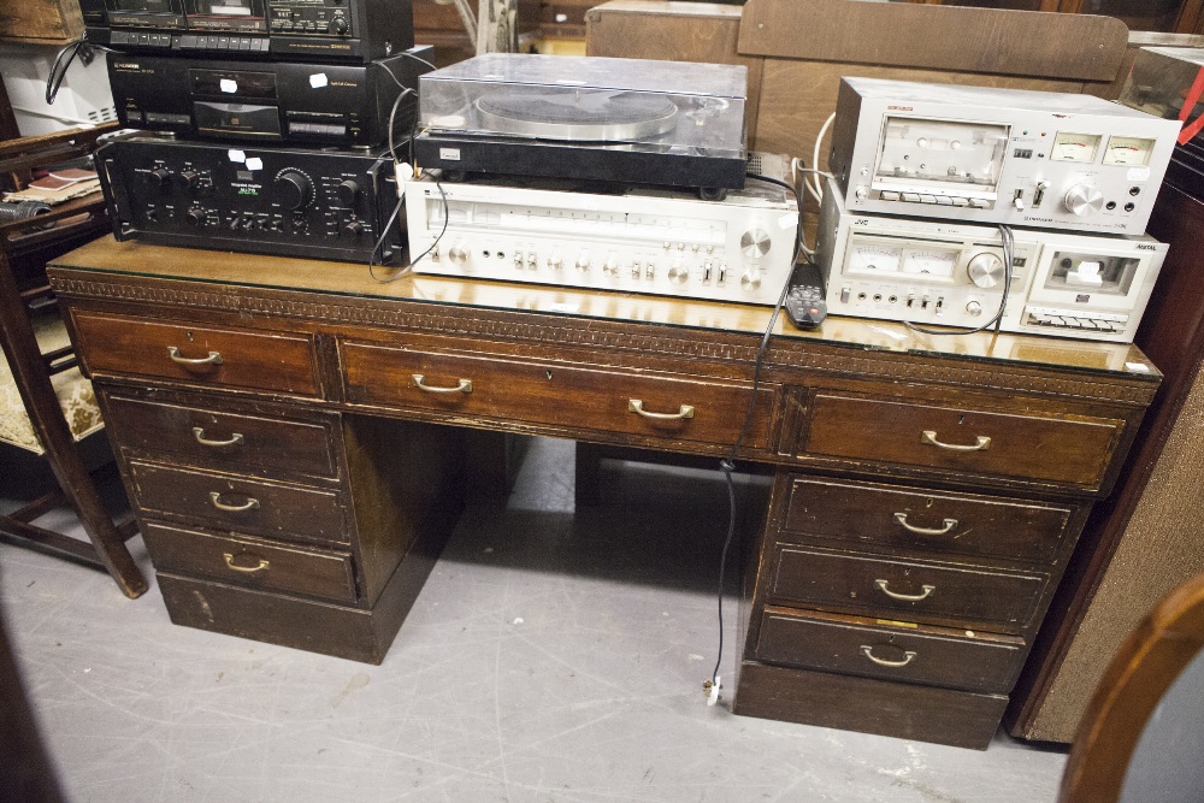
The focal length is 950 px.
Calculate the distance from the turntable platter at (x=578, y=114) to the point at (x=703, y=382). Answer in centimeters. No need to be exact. 42 cm
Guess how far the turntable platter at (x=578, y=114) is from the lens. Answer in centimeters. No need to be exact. 136 cm
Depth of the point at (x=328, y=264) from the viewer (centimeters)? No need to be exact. 146 cm
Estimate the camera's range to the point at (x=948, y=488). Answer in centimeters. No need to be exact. 137 cm
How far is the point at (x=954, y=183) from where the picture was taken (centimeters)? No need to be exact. 127 cm
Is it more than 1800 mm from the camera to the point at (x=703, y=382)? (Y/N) N
